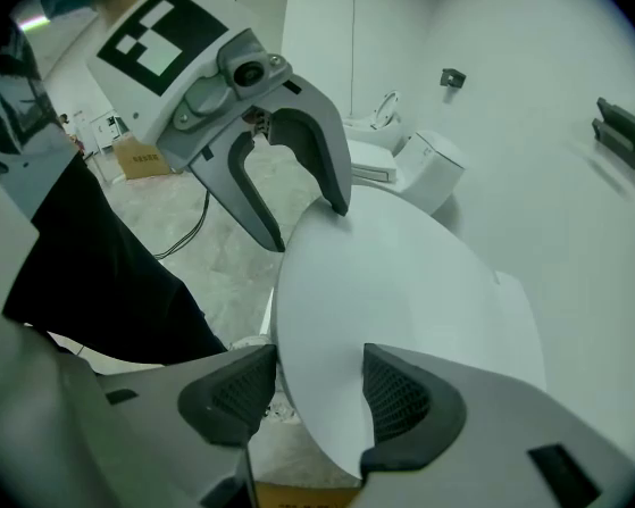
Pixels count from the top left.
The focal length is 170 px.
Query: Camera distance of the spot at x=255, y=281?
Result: 77.6 cm from the camera.
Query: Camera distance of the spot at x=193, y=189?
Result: 109.7 cm from the camera.
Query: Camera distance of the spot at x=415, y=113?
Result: 125.5 cm from the camera.
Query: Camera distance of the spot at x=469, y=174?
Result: 68.6 cm from the camera.
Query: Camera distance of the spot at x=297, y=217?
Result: 105.2 cm from the camera.
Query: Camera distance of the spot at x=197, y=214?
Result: 96.4 cm from the camera.
